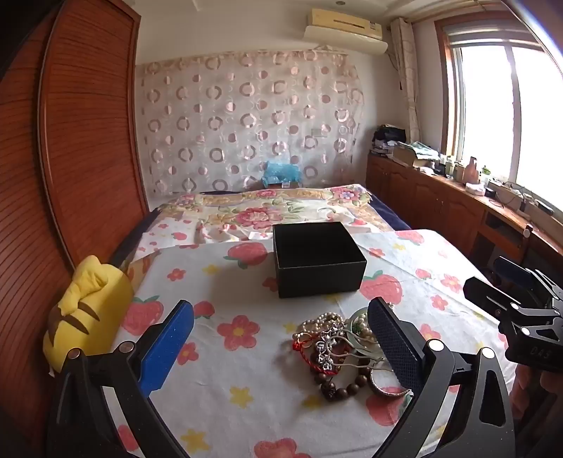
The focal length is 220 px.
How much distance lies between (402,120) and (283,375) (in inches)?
99.68

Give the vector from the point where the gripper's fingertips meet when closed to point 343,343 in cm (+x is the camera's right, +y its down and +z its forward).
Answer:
(7.5, 8.8, 9.8)

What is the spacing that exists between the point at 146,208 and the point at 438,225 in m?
2.046

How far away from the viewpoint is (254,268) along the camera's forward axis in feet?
1.221

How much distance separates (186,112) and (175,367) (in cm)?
217.1

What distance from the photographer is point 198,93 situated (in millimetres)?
1609

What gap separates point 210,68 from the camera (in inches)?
59.02

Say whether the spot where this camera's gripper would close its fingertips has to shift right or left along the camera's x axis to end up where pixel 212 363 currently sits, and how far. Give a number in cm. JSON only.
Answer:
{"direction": "left", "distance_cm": 8.1}

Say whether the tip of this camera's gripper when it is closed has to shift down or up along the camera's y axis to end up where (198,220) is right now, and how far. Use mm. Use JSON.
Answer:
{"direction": "up", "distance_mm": 145}

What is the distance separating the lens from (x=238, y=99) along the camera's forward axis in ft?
5.636

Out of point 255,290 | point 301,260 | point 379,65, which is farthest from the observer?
point 379,65

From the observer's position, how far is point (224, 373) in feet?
0.672

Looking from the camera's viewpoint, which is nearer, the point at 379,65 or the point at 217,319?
the point at 217,319

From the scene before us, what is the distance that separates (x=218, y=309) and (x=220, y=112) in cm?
202.0

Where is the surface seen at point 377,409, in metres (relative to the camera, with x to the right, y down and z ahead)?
(0.101, 0.177, 0.158)

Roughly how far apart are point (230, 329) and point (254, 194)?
1.304 m

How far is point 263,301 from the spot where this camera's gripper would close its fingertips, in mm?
186

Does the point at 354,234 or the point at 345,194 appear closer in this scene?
the point at 354,234

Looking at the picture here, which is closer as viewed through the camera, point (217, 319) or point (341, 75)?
point (217, 319)

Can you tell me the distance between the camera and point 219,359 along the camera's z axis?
0.221 m

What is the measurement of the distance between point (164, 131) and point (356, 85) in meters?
2.010

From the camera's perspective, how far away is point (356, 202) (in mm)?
1377

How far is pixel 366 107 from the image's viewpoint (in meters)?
1.886

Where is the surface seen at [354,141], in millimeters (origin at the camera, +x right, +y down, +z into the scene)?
(789, -1050, 2057)

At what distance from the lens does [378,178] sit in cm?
205.9

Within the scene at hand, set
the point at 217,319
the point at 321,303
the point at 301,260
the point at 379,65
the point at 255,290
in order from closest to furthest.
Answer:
the point at 217,319 < the point at 321,303 < the point at 255,290 < the point at 301,260 < the point at 379,65

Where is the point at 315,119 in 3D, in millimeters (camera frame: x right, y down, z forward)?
(342, -1202, 1909)
